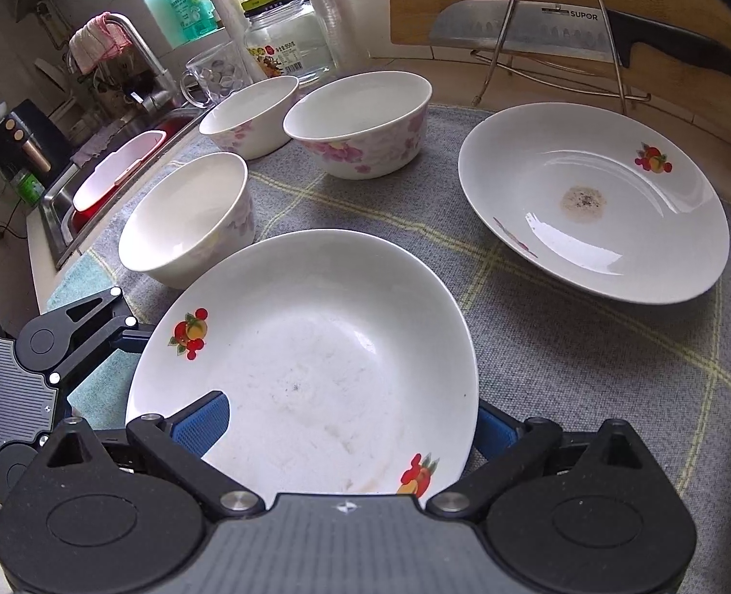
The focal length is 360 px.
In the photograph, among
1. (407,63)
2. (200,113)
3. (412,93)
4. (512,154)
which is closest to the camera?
(512,154)

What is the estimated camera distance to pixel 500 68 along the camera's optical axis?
1.068ft

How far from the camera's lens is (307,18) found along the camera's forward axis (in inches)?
13.78

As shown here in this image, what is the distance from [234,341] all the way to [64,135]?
1277 mm

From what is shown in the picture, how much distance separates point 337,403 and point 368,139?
0.152m

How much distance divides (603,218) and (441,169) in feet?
0.383

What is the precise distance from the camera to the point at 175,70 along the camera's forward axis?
2.231 ft

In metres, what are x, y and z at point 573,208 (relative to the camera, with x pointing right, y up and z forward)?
(0.128, 0.055, 0.189)

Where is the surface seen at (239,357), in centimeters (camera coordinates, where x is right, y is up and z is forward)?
(-7.0, -3.4, 19.0)

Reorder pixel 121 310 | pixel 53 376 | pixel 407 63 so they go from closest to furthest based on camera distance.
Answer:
pixel 53 376 < pixel 121 310 < pixel 407 63

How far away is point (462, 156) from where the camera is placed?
0.647 ft

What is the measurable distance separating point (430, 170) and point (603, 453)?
218mm

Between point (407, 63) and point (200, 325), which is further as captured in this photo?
point (407, 63)

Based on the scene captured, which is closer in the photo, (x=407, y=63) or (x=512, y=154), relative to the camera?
(x=512, y=154)

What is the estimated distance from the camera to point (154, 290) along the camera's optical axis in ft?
0.822

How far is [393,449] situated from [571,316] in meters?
0.109

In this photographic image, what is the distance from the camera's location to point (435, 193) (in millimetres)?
229

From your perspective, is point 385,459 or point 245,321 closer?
point 385,459

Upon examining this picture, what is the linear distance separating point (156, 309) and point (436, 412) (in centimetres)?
21.9

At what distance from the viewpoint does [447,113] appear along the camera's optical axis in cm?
28.1

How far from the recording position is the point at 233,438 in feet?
0.538

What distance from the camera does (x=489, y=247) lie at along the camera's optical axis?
196mm

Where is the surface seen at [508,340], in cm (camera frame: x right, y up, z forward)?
(6.9, -2.0, 16.3)
